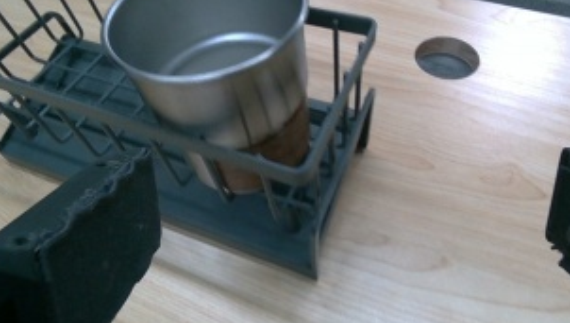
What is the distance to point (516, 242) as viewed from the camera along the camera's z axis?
223 millimetres

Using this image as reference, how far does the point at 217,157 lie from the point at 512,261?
17.0 centimetres

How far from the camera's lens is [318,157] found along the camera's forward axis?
0.148 m

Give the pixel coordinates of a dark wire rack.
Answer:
(23, 51)

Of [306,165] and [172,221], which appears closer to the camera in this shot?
[306,165]

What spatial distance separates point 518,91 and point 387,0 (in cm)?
14.3

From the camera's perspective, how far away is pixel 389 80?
0.302m

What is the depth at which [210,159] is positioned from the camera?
0.178 m

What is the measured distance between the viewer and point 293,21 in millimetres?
175

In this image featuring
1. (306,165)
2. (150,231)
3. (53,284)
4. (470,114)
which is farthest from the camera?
(470,114)

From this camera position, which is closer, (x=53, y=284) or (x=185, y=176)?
(x=53, y=284)

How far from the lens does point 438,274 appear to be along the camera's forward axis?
219 mm

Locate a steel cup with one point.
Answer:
(219, 67)

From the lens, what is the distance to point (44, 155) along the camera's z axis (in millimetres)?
278

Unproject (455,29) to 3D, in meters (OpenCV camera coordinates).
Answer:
(0.144, -0.111, 0.327)

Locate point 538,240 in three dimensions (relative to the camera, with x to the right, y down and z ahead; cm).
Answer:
(14.3, 4.5, 22.2)

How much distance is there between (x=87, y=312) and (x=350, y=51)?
0.293m

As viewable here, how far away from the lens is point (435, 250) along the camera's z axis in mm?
226

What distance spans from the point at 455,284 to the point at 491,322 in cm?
2.4
